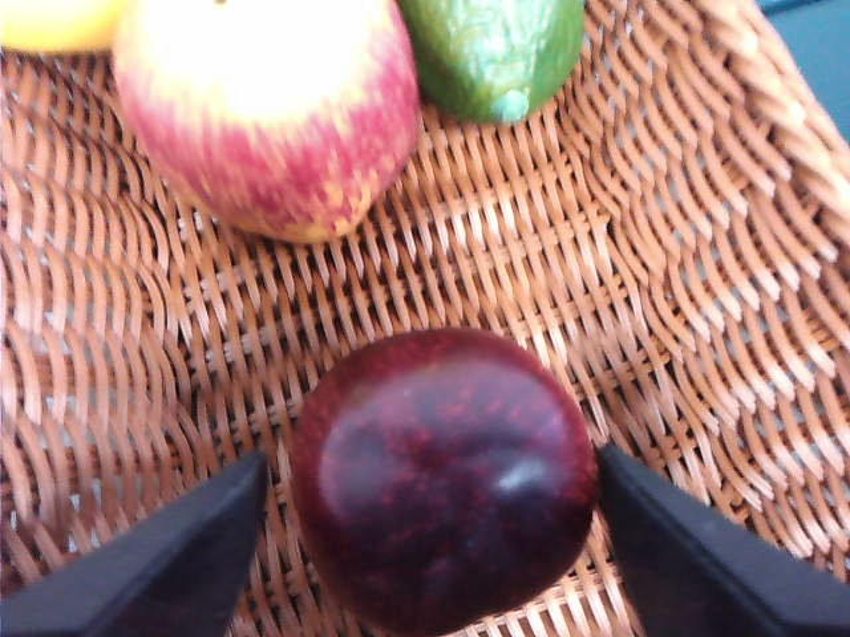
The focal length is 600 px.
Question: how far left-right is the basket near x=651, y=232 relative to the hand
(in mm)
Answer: right 59

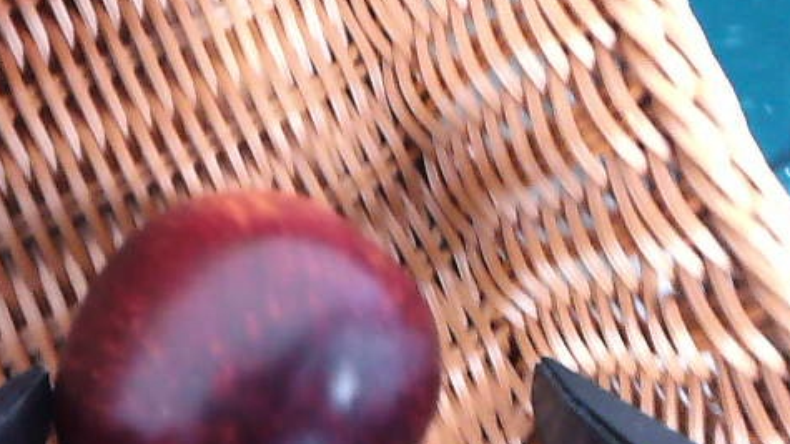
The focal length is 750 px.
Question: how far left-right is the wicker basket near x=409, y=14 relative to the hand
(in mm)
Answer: right 23

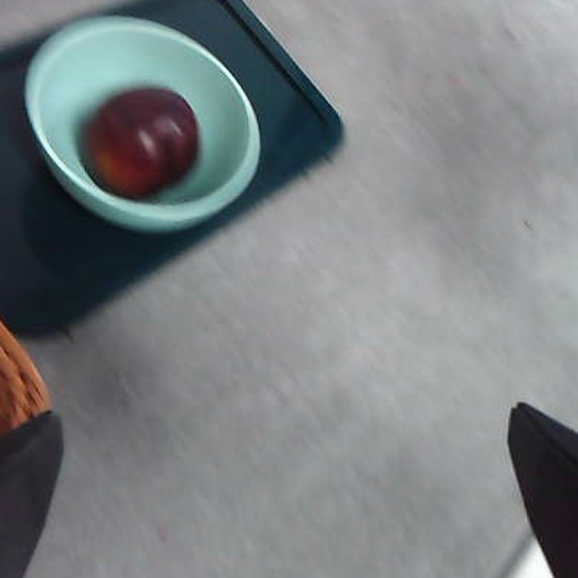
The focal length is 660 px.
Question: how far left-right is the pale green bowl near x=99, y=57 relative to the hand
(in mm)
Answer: left 109

